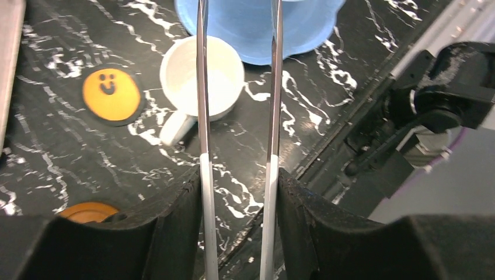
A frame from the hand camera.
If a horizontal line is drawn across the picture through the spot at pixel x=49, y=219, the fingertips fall above it.
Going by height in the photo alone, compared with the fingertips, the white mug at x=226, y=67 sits higher.
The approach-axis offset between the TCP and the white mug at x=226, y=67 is 16.4 centimeters.
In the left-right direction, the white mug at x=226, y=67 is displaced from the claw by 1.7 centimeters left.
